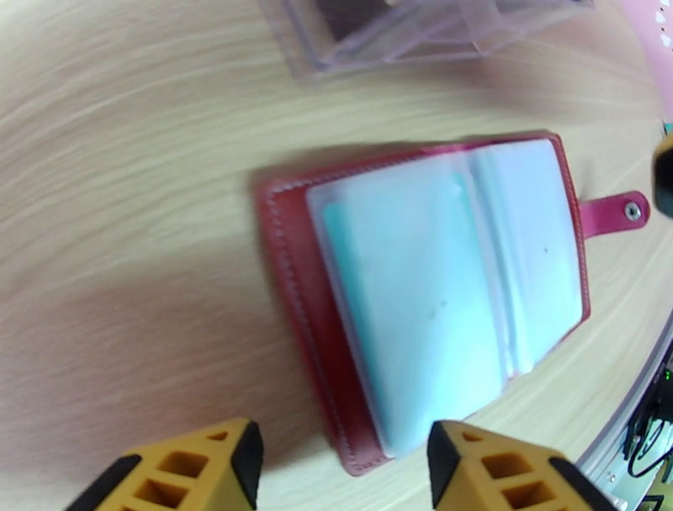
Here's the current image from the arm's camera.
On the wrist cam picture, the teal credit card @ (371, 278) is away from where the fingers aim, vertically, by 3.2 cm up.
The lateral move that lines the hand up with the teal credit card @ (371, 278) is 0.7 cm right.
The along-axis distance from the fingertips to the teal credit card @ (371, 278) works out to 3.2 cm.
